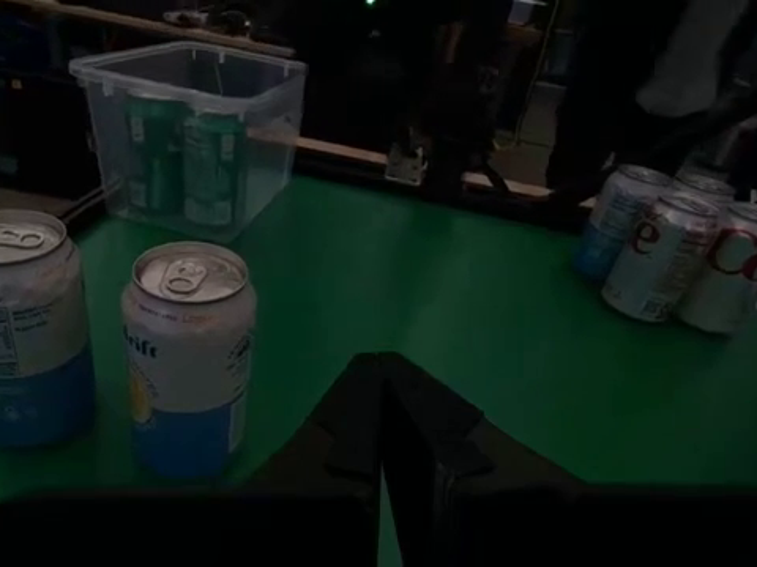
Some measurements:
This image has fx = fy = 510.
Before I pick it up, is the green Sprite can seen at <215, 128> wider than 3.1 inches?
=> No.
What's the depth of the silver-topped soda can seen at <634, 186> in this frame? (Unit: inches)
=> About 20.6 inches.
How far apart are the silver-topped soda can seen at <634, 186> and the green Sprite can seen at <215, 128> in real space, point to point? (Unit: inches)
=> About 16.8 inches.
